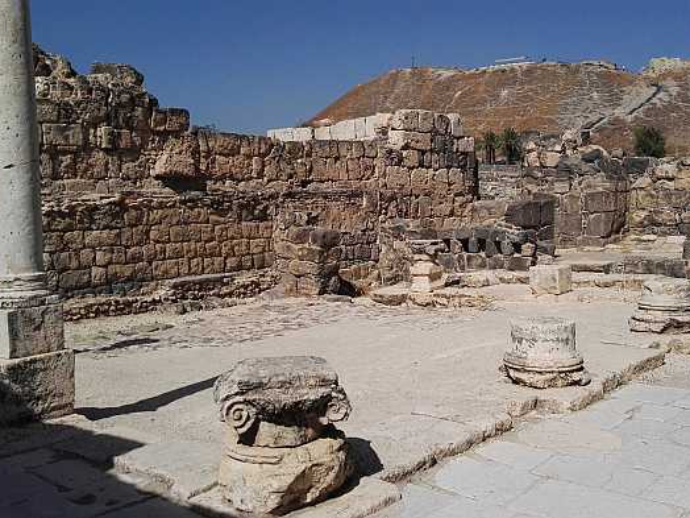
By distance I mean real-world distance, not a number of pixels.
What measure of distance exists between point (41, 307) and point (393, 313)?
6923 millimetres

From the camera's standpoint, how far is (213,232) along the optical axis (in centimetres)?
1434

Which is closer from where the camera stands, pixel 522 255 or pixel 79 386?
pixel 79 386

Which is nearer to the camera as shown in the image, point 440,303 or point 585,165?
point 440,303

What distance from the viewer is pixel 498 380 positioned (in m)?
7.08

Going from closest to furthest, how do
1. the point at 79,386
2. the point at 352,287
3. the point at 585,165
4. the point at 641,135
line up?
the point at 79,386, the point at 352,287, the point at 585,165, the point at 641,135

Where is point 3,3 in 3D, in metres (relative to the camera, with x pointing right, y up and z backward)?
(-2.71, 2.03, -6.24)

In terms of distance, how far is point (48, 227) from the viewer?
38.8ft

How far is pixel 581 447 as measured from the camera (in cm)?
538

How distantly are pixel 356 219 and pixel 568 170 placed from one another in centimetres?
901

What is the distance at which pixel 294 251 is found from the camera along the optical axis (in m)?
14.6

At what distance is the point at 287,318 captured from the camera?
1197cm

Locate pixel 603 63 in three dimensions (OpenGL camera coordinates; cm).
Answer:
(2239, 1688, -6518)

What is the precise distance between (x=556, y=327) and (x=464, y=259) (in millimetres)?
9190

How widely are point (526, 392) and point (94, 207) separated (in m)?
8.30

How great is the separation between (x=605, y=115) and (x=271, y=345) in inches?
1914

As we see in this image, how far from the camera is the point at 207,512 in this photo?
4.29m

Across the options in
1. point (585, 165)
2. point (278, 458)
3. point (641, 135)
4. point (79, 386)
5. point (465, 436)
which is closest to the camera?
point (278, 458)

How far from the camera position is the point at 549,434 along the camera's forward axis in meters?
5.67

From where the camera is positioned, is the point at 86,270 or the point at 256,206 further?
the point at 256,206

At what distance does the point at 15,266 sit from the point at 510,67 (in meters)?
65.9

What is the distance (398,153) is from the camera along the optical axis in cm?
1793

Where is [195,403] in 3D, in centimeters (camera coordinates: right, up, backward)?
(-133, -129, -691)
